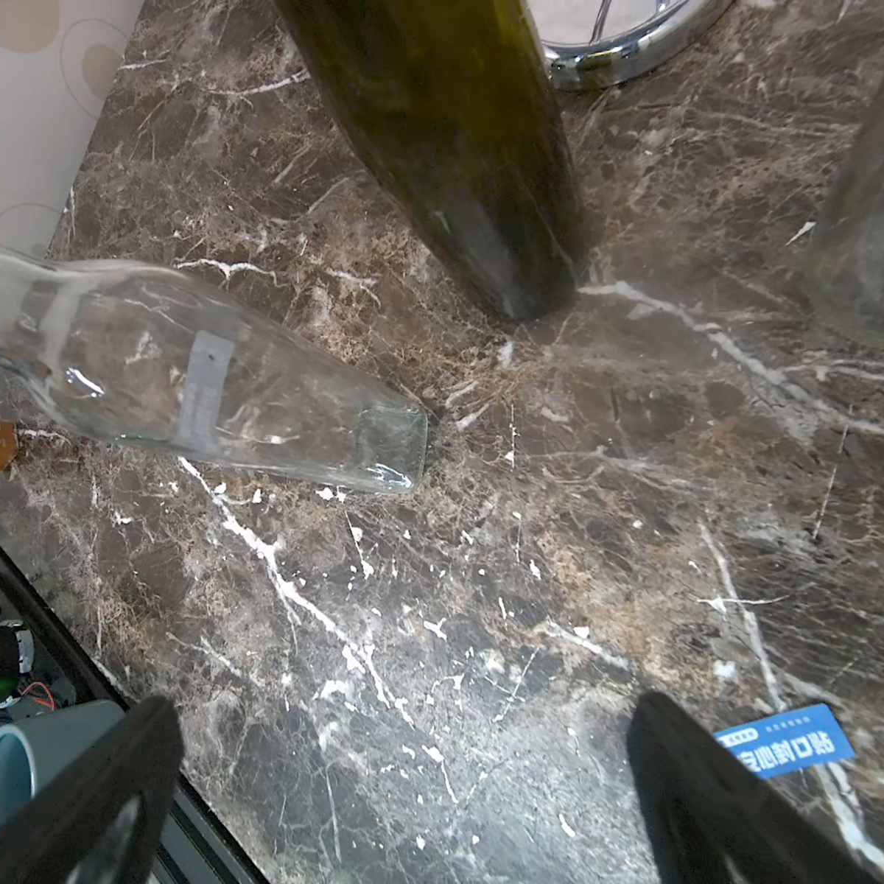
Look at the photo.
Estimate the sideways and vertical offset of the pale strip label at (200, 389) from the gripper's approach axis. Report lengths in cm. 7.0 cm left, then 2.8 cm up.
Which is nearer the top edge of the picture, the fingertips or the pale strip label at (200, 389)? The pale strip label at (200, 389).
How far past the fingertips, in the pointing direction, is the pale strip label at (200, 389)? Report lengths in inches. 3.6 in.
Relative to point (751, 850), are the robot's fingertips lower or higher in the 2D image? Higher.
